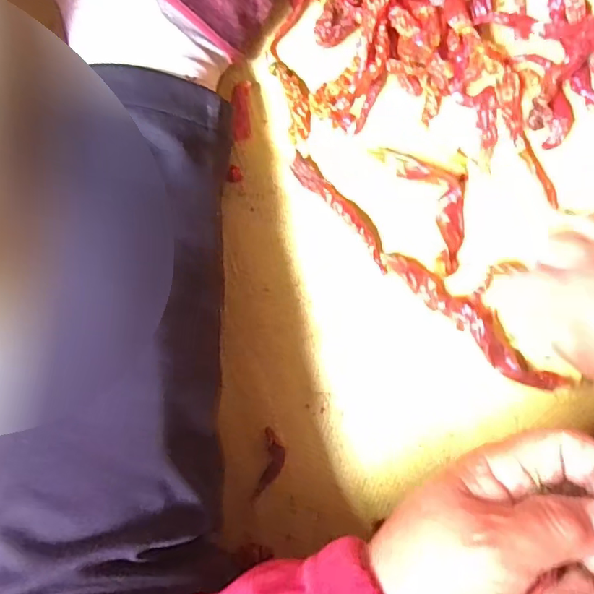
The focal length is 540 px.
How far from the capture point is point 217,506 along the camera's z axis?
278 millimetres

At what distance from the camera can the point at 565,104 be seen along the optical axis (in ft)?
1.069

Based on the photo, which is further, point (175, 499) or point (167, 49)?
point (167, 49)

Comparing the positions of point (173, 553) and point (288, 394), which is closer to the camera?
point (173, 553)

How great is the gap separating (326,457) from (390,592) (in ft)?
0.533

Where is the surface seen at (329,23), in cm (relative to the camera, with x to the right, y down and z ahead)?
(1.9, -16.5, 32.1)

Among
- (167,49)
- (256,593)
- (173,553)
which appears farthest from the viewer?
(167,49)

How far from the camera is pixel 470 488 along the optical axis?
20.2 cm

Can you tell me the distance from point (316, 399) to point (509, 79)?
231 mm

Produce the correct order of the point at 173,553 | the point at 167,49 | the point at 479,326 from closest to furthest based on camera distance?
the point at 173,553 → the point at 167,49 → the point at 479,326

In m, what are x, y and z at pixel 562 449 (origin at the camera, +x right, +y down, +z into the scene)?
(0.101, 0.058, 0.205)

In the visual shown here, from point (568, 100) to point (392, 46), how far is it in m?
0.114

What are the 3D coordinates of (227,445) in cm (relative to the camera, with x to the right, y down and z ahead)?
(-4.5, 9.6, 35.3)

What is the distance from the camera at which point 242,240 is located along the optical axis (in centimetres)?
34.8

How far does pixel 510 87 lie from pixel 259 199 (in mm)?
166

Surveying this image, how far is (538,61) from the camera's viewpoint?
325 millimetres

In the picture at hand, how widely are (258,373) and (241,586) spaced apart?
15.7 cm

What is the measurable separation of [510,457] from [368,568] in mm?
68

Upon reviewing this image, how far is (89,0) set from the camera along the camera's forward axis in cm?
27.7

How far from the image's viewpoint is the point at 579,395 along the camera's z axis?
34.0cm

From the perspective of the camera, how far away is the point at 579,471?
0.667 ft

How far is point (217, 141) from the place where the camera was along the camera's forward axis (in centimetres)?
30.1

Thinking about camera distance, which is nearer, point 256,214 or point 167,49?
point 167,49
